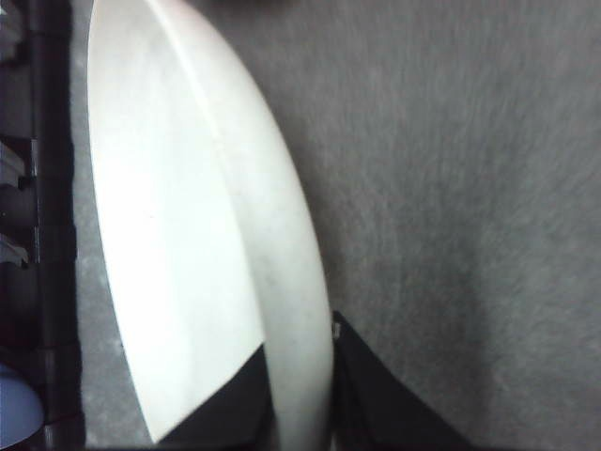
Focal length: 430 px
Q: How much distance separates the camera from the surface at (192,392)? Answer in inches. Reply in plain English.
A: I'd say 8.6 in.
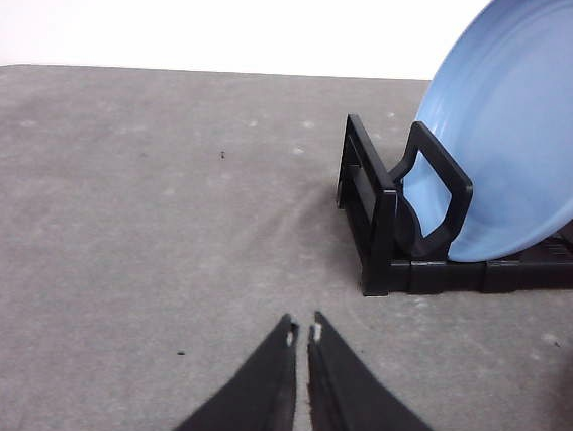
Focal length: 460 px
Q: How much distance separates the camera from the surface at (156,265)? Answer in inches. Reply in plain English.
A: I'd say 12.4 in.
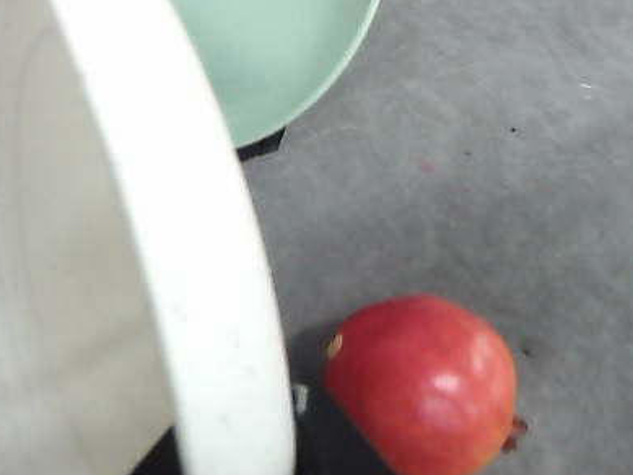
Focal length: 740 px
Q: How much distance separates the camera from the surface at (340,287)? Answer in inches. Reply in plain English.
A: I'd say 15.7 in.
